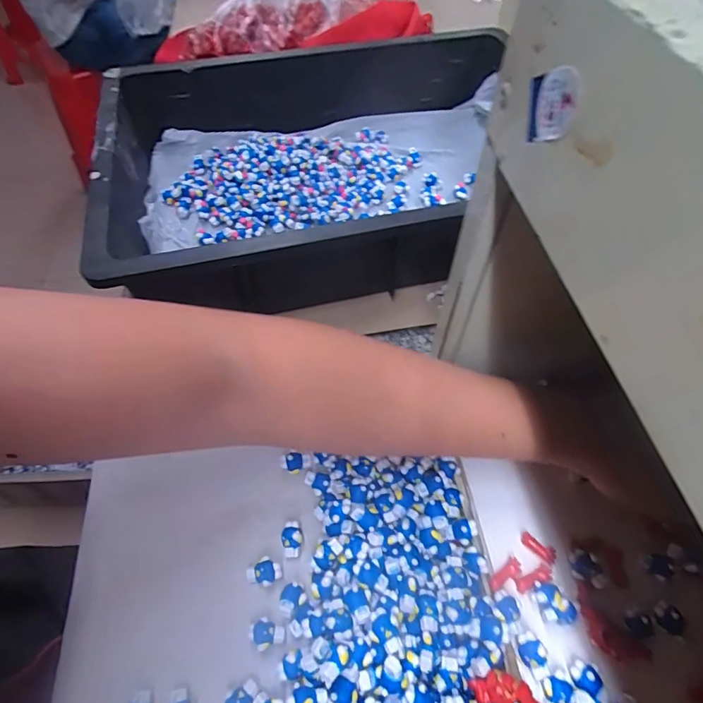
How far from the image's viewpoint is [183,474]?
321 millimetres

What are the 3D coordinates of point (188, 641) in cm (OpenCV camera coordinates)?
(-9.8, 17.5, 27.1)

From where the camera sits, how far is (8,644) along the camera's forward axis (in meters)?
0.348

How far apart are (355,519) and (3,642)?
0.301 metres

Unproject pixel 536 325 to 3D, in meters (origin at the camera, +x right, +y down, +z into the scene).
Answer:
(0.110, -0.015, 0.267)

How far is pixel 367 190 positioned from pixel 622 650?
43.2 cm

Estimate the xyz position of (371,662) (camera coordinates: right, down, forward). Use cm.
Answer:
(1.1, 17.0, 24.5)

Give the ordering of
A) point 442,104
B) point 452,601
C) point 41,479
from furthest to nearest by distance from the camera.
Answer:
1. point 41,479
2. point 442,104
3. point 452,601

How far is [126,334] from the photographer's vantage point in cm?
20.9

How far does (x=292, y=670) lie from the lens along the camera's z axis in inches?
9.99

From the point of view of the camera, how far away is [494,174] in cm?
19.5

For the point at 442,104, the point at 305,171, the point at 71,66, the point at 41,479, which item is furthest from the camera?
the point at 71,66

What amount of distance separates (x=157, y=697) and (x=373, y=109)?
58.5 centimetres

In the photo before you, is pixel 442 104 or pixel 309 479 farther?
pixel 442 104

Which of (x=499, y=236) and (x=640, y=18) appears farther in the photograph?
(x=499, y=236)

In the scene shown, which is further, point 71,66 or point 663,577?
point 71,66

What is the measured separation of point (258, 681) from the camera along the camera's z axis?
0.257 metres

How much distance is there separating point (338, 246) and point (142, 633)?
283 mm

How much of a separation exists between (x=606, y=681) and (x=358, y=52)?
1.944 ft

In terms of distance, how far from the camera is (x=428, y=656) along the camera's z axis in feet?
0.804

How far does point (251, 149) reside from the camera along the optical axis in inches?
19.41

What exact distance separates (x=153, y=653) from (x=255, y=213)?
37.2 centimetres

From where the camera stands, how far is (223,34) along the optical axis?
605mm
